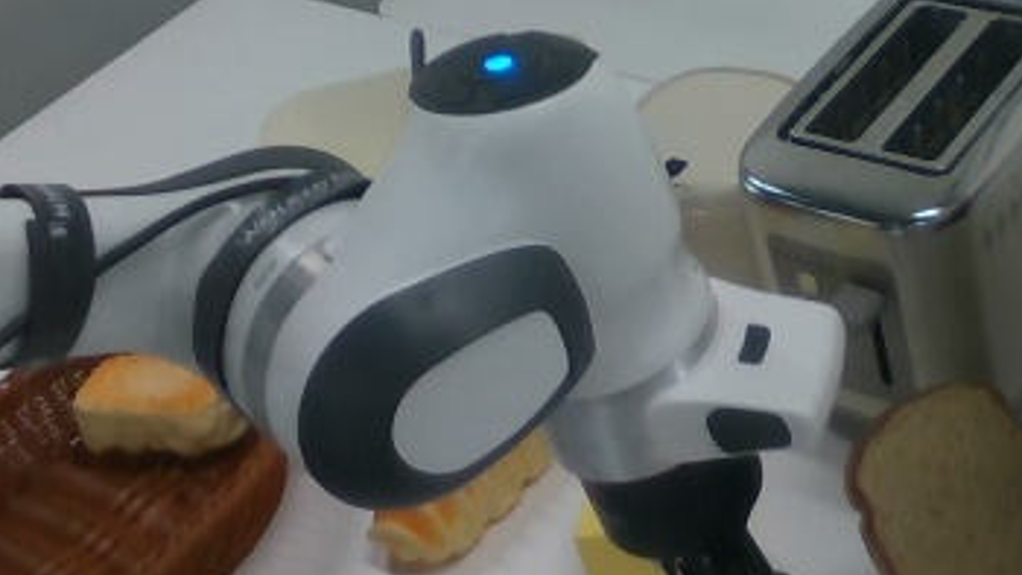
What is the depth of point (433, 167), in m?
0.621
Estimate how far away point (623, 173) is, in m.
0.644
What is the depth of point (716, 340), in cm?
69.9
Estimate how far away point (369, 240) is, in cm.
61.7
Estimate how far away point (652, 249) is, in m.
0.660
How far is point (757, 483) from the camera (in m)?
0.747
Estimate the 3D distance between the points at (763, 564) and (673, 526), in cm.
6.4
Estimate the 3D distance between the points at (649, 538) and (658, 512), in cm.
1.7
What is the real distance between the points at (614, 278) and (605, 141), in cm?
5.3
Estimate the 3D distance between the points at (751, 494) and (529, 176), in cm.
20.2
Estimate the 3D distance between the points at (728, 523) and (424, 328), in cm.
19.7
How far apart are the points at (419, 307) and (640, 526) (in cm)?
17.7
